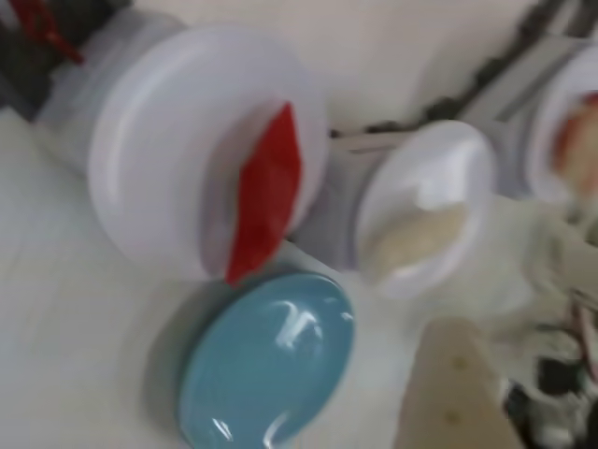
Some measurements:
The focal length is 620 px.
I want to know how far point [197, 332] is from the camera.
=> Approx. 321 mm
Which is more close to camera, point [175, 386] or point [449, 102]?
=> Point [175, 386]
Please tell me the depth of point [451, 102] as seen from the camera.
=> Approx. 375 mm
